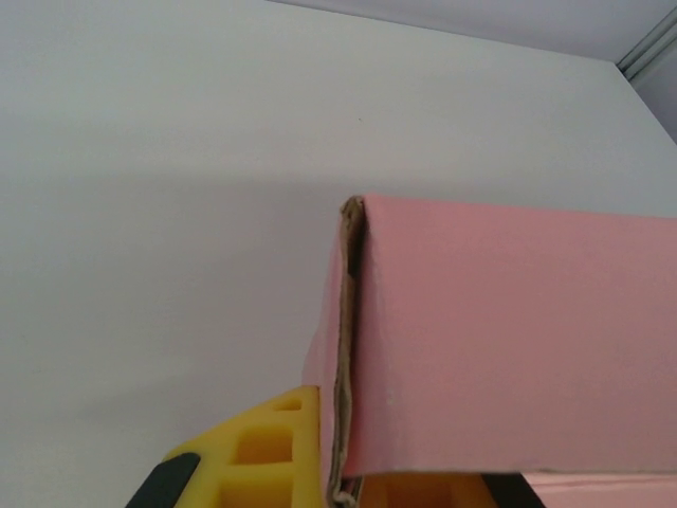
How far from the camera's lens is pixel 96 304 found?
0.239 meters

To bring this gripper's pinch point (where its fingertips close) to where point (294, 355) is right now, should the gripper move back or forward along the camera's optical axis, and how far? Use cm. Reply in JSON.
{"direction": "forward", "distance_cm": 17.2}

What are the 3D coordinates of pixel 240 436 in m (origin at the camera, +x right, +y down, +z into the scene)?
(-0.016, 0.030, 0.069)

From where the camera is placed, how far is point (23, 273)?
0.234 metres

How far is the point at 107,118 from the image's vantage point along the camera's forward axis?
0.301 meters

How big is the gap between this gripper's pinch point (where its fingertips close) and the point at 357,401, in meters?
0.039

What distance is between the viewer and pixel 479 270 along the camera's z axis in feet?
0.199

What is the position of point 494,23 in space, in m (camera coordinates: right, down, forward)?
(0.219, -0.315, 0.562)

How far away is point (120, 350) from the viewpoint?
9.12 inches

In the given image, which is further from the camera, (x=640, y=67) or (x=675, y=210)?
(x=640, y=67)

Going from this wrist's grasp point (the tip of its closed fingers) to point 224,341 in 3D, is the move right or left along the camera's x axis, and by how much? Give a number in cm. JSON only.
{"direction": "left", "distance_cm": 6.9}

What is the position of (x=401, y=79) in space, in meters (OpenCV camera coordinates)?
(0.072, -0.188, 0.448)

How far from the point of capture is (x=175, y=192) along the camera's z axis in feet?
0.956

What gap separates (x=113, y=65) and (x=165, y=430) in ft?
0.914

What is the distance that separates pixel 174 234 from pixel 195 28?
22.0cm

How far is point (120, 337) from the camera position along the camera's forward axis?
0.235m

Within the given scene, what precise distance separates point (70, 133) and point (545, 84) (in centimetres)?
55.8

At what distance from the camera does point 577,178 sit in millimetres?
472

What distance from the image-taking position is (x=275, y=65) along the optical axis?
39.0 centimetres

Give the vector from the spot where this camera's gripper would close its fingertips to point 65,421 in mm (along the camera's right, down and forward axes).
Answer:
(-138, 50, 114)

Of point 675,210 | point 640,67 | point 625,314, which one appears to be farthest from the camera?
point 640,67

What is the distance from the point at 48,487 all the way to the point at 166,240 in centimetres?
14.4

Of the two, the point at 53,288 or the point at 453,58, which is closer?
the point at 53,288

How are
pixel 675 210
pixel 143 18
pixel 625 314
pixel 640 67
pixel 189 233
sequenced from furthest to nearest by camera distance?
pixel 640 67, pixel 675 210, pixel 143 18, pixel 189 233, pixel 625 314

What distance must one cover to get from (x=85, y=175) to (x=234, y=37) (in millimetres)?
203

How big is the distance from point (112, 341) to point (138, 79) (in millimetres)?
212

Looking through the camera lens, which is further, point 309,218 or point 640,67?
point 640,67
